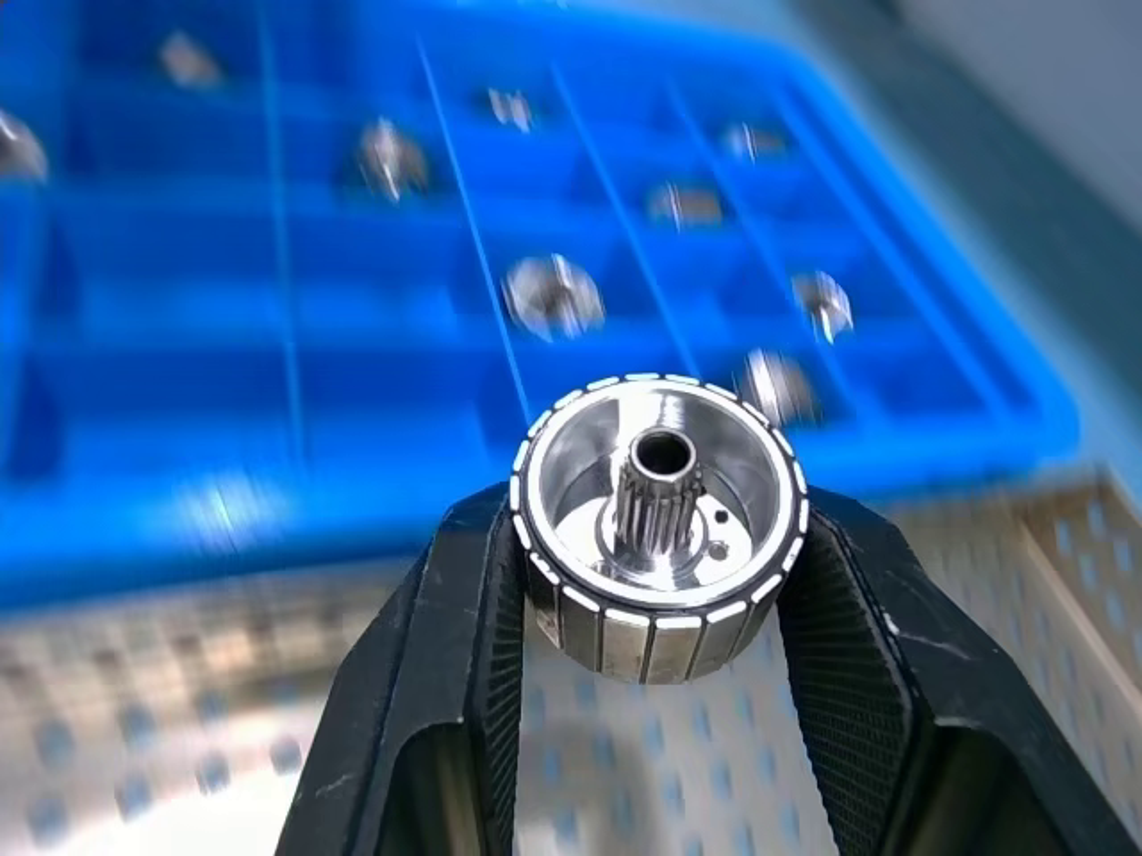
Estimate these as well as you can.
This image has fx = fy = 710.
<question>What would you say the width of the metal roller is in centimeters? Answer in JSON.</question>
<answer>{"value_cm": 3.3}</answer>
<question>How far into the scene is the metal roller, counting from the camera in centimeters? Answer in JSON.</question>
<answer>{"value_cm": 8.2}</answer>
